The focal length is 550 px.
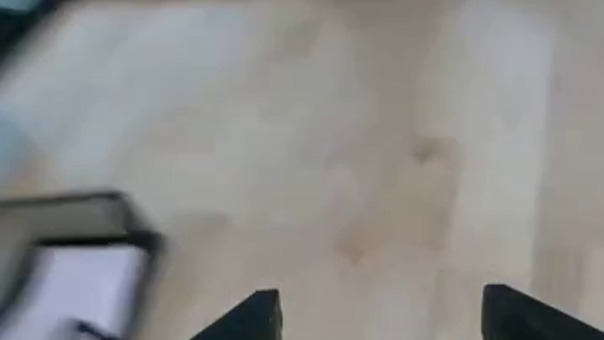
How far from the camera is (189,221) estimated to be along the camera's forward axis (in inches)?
14.82

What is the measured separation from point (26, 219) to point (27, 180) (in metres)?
0.117

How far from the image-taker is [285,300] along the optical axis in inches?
12.28

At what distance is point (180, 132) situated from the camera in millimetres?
446

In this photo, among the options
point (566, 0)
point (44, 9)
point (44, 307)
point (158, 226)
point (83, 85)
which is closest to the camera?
point (44, 307)

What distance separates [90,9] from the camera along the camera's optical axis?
0.645m

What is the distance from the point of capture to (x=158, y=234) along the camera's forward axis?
0.350m

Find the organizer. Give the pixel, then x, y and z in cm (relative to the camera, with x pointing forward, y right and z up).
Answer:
(37,297), at (35.7, -17.2, -8.3)

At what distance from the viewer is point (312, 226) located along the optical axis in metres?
0.343

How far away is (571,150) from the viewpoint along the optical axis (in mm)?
323

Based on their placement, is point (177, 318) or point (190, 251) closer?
point (177, 318)

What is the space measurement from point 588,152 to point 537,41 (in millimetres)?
113

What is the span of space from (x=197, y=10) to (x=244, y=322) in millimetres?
525

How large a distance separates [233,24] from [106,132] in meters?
0.157

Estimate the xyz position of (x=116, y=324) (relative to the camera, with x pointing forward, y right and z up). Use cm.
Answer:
(32.5, -11.1, -9.2)

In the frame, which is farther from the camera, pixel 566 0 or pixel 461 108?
pixel 566 0

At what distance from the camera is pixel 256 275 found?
1.083 feet

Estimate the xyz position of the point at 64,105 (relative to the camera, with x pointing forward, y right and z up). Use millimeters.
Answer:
(524, -221, 60)
